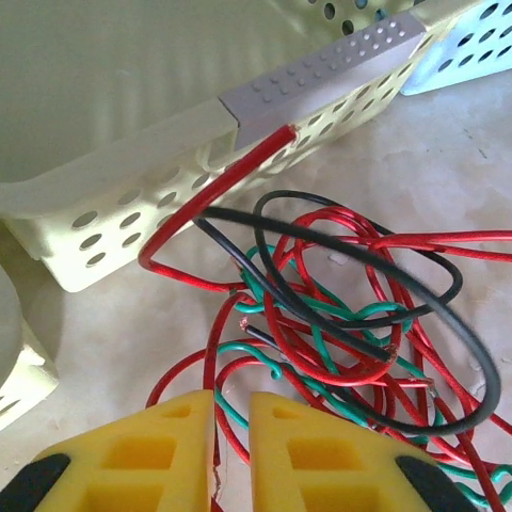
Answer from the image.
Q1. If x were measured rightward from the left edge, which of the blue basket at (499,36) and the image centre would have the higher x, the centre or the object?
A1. the object

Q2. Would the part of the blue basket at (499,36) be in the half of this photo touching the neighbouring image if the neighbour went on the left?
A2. no

